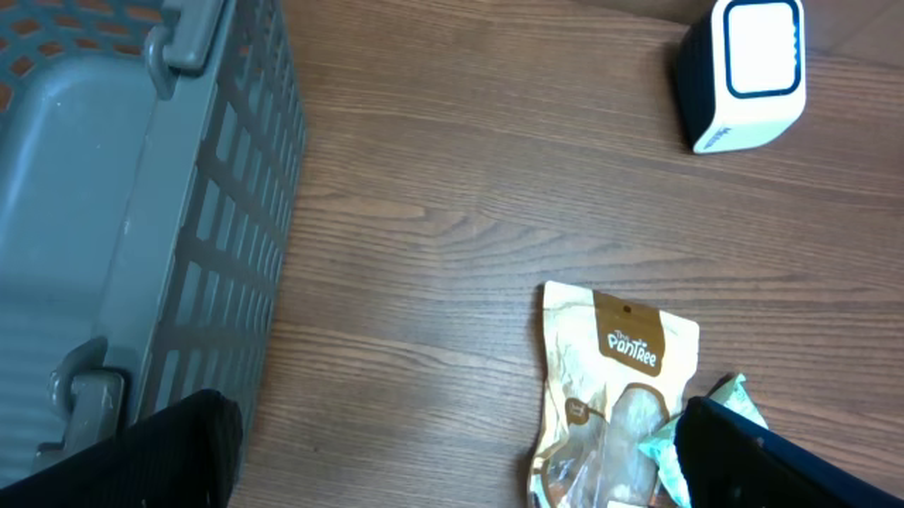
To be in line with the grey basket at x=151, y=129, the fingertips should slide 105 mm left.
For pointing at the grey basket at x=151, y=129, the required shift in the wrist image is up.
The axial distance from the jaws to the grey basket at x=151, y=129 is 92 mm.
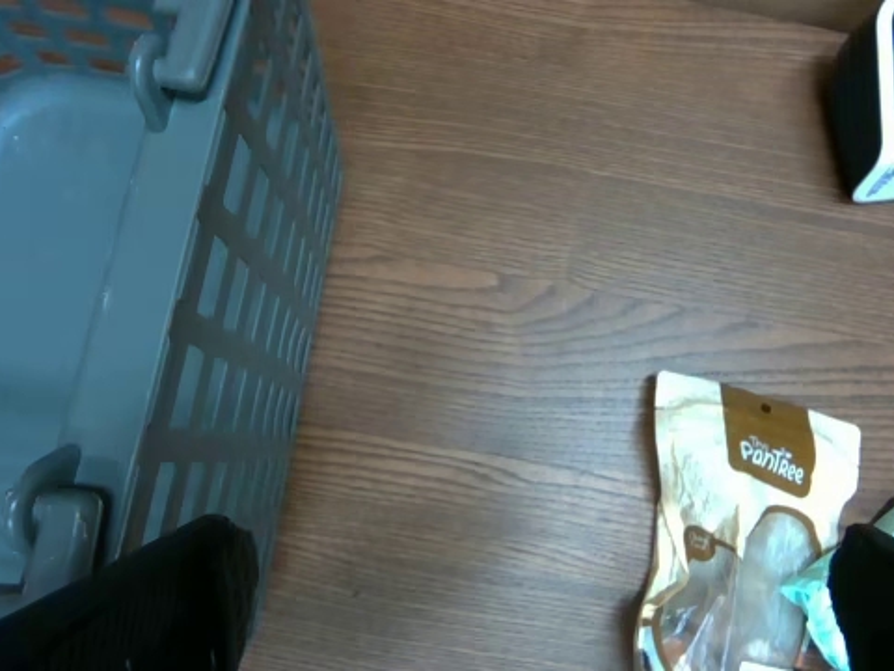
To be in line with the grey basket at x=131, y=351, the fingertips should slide 100 mm left.
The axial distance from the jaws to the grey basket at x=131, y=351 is 61 mm.
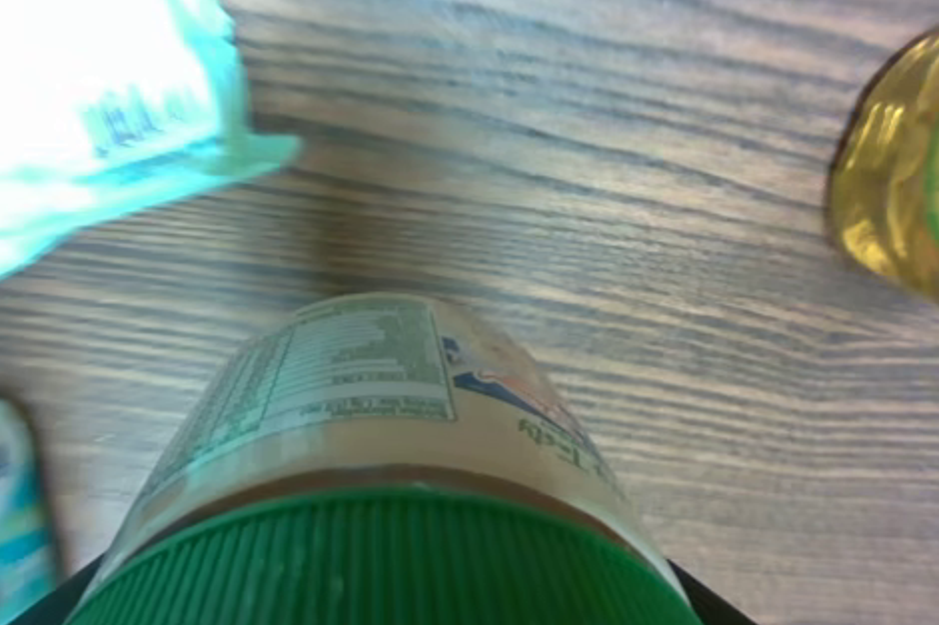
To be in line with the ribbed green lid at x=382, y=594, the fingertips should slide 1 mm left.
